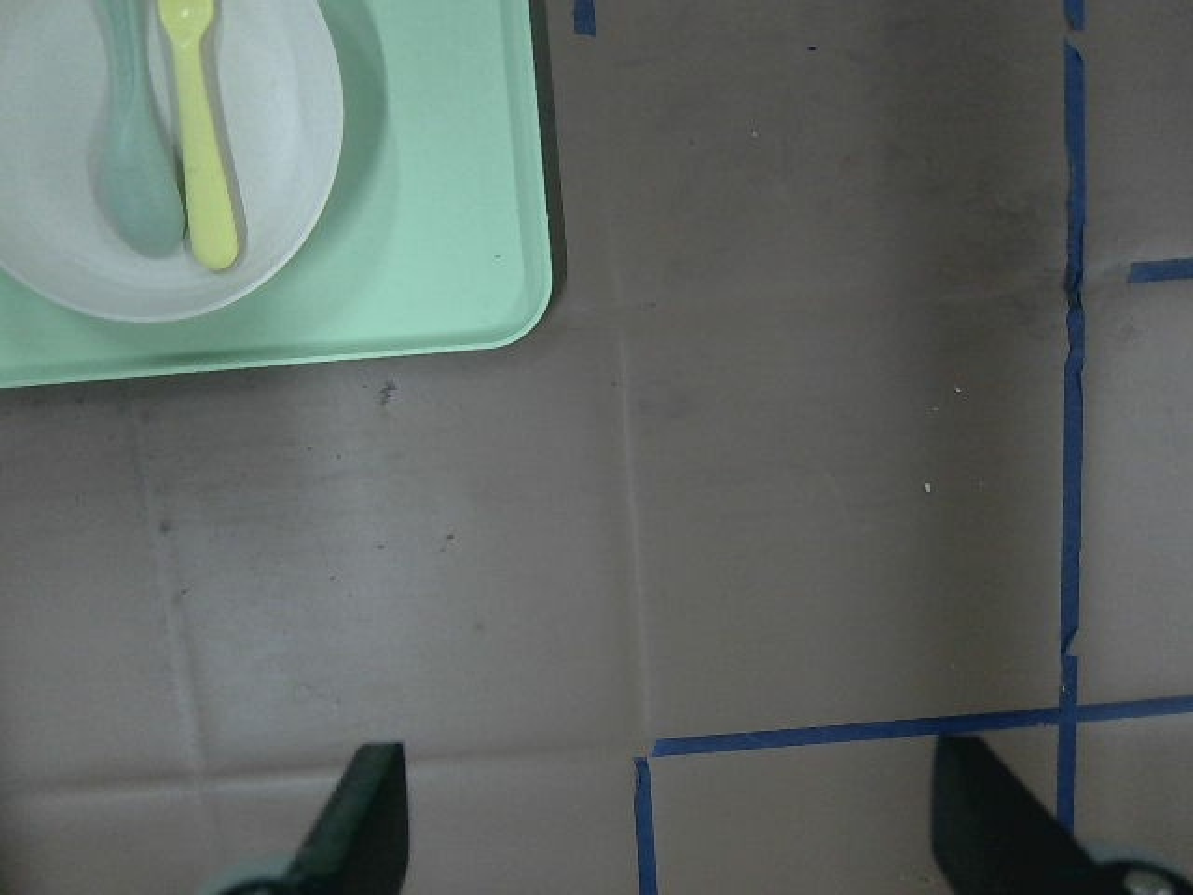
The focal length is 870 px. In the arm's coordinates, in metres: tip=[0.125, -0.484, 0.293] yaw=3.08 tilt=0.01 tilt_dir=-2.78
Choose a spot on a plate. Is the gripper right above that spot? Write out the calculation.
Plate: pixel (271, 51)
Going straight down, the gripper lands at: (622, 505)
Offset right in the image: about -0.163 m
Offset up in the image: about 0.225 m
Image right, in the arm's axes = (cos(yaw), sin(yaw)) = (cos(3.08), sin(3.08)) = (-0.998, 0.062)
Image up, in the arm's axes = (-sin(yaw), cos(yaw)) = (-0.062, -0.998)
Move = offset right * image right + offset up * image up = -0.163 * (-0.998, 0.062) + 0.225 * (-0.062, -0.998) = (0.149, -0.235) m
Goal = tip + move = (0.125, -0.484) + (0.149, -0.235) = (0.274, -0.719) m
Length of the move = sqrt(0.149^2 + (-0.235)^2) = 0.278 m
Lined up (within 0.02 m)? 0.278 >= 0.02, so no
